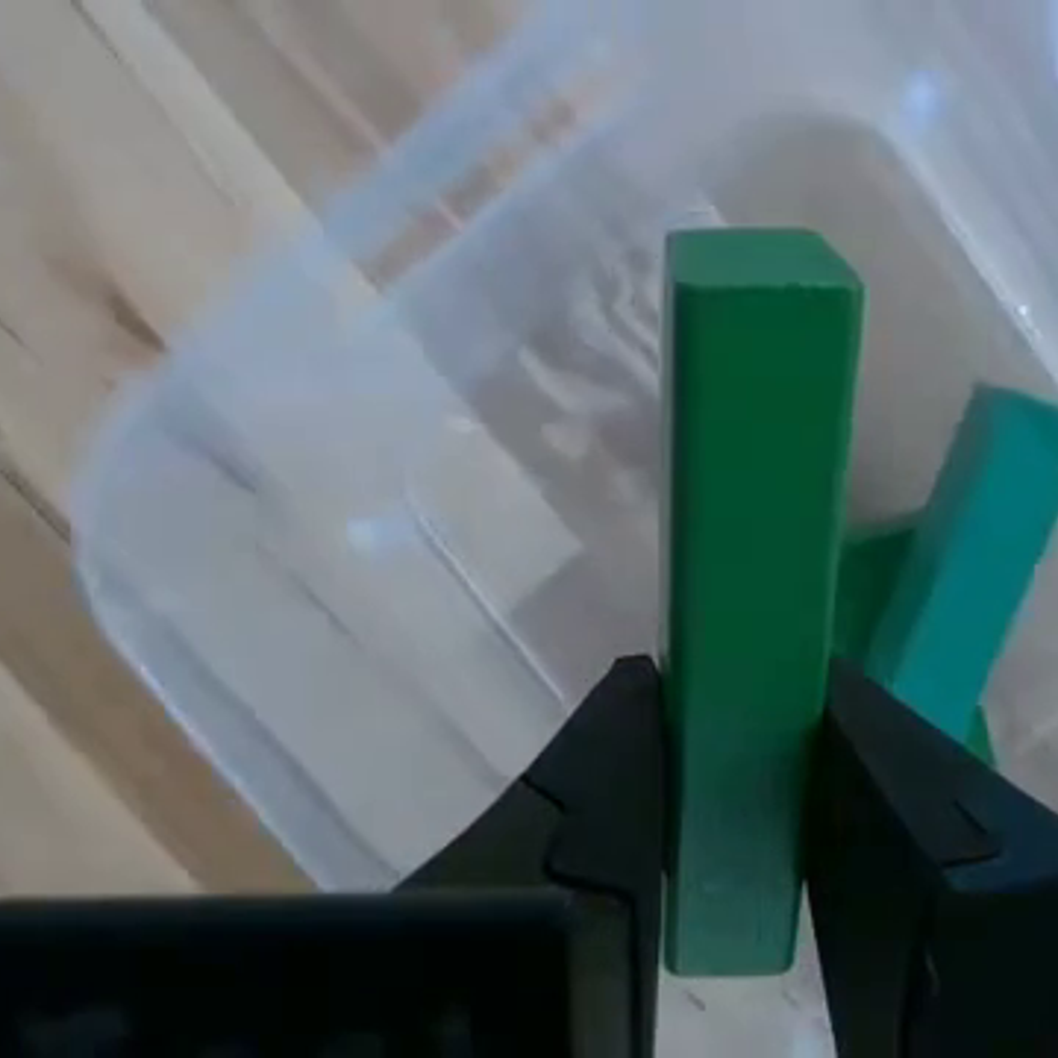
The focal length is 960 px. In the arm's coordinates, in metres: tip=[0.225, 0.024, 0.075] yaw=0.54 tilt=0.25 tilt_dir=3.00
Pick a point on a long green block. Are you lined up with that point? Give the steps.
Long green block: at (762, 559)
Where the gripper would land: (722, 695)
Offset right in the image ~ 0.005 m
Offset up in the image ~ 0.022 m
Image right, in the arm's axes = (cos(yaw), sin(yaw)) = (cos(0.54), sin(0.54)) = (0.858, 0.514)
Image up, in the arm's axes = (-sin(yaw), cos(yaw)) = (-0.514, 0.858)
Move = offset right * image right + offset up * image up = 0.005 * (0.858, 0.514) + 0.022 * (-0.514, 0.858) = (-0.007, 0.021) m
Goal = tip + move = (0.225, 0.024) + (-0.007, 0.021) = (0.218, 0.045) m
Length of the move = sqrt((-0.007)**2 + 0.021**2) = 0.022 m
Lined up (within 0.02 m)? 0.022 >= 0.02, so no
